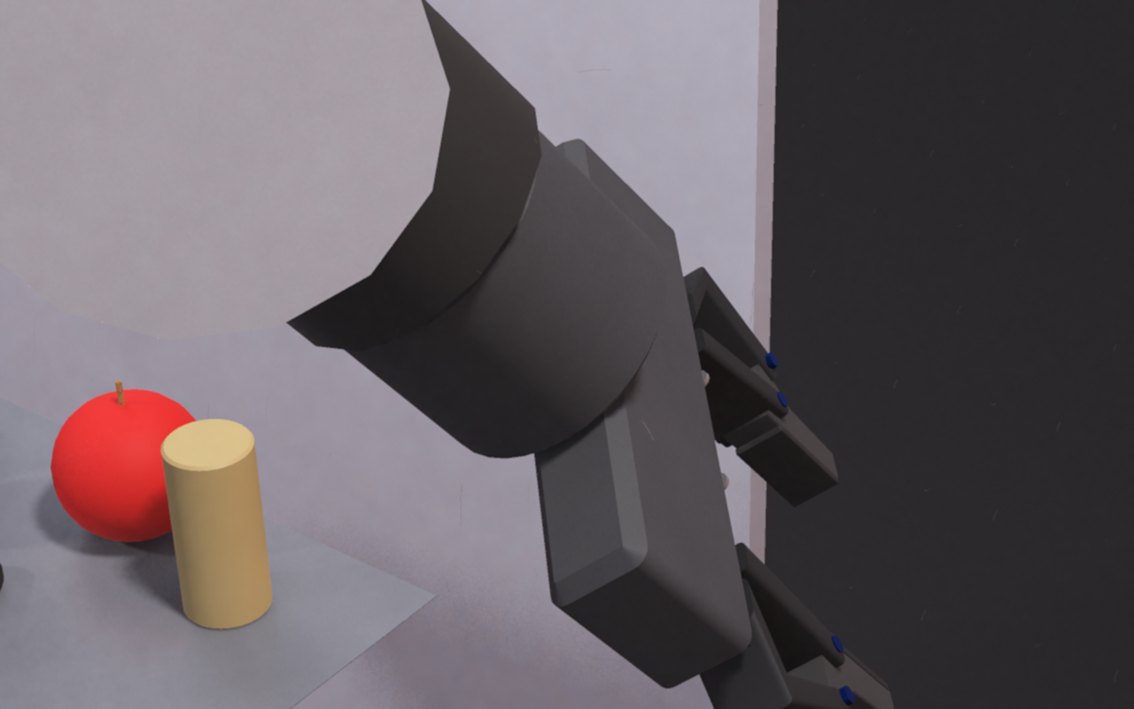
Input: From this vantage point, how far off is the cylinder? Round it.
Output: about 80 centimeters
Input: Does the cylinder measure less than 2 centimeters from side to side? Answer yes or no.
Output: no
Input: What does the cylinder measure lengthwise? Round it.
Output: about 8 centimeters
